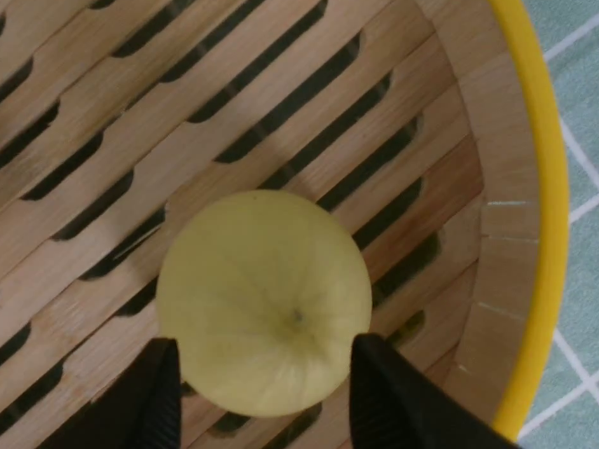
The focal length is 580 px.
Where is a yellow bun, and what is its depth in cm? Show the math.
Pixel: (265, 289)
Edges: (217, 404), (307, 201)
Size in the image = sqrt((307 - 217)^2 + (404 - 201)^2) = 222 px
Physical size ≈ 5.7 cm
Distance from the camera = focal length * physical size / size in the image = 580 * 5.7 / 222 = 14.9 cm
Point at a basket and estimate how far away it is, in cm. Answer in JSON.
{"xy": [101, 106], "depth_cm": 17.5}
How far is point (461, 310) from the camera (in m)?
0.17
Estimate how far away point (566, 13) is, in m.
0.20
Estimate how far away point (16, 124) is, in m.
0.17
